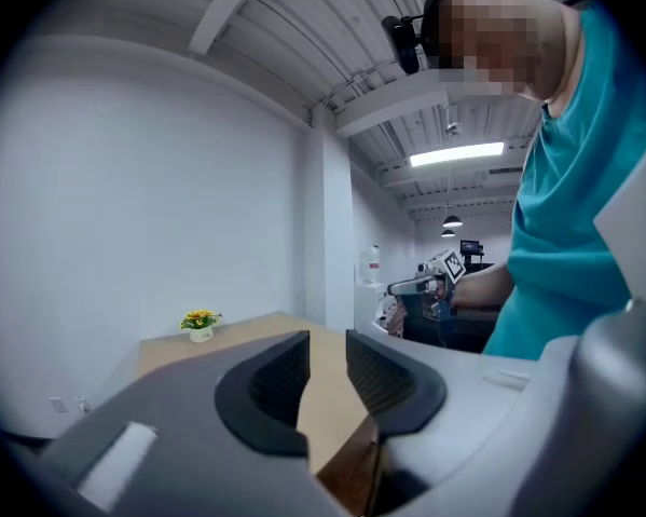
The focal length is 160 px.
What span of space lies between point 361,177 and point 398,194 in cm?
236.1

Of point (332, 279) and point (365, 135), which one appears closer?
point (332, 279)

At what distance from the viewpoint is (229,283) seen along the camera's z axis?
0.976 m

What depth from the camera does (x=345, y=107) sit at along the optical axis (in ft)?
4.778

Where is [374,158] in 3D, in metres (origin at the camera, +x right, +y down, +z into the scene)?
(0.970, -1.868, 2.669)

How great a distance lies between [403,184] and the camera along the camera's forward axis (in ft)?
12.164

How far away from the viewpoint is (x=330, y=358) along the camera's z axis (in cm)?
64.9

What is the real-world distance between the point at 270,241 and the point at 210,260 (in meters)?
0.469

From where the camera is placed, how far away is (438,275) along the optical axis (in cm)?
31.7

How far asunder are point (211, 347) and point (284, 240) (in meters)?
0.931

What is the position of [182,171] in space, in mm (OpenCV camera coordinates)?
(-817, -506, 699)

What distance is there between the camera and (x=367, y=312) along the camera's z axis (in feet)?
6.398

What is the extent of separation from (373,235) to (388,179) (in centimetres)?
133.2

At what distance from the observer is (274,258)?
1262 mm

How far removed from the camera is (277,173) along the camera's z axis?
125.2 cm

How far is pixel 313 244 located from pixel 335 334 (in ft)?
2.708

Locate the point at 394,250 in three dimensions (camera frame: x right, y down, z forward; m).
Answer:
(1.733, -0.179, 3.781)

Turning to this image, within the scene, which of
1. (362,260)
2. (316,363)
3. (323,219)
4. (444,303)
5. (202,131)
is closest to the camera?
(444,303)

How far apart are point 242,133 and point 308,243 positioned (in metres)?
1.075

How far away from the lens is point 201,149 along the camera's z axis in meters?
0.759

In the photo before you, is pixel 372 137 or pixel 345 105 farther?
pixel 372 137

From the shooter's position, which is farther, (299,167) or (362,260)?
(362,260)

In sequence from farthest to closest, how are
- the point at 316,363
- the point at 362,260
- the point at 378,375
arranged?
the point at 362,260 > the point at 316,363 > the point at 378,375
